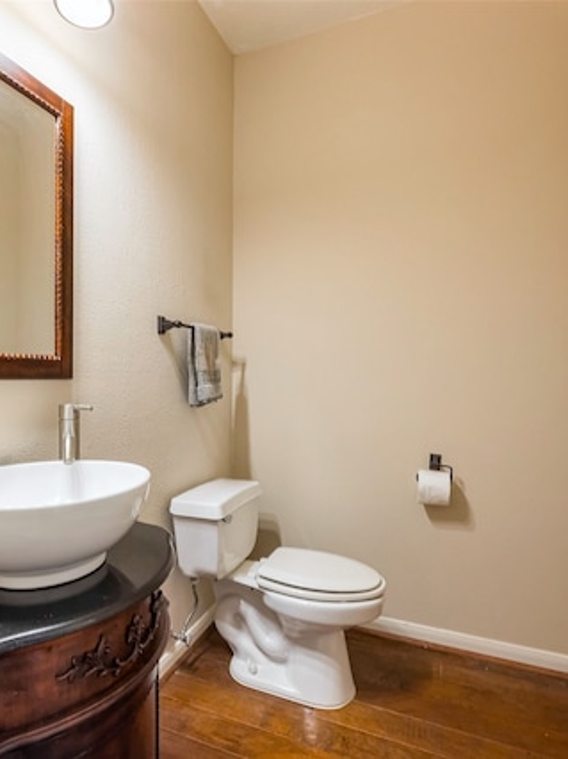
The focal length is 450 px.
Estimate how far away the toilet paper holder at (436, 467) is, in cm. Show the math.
Edges: (415, 474), (452, 474)
Actual span ≈ 15.7 cm
Span in pixels = 452 - 415 = 37 px
Depth = focal length × actual span / span in pixels = 450 × 15.7 / 37 = 190.9 cm
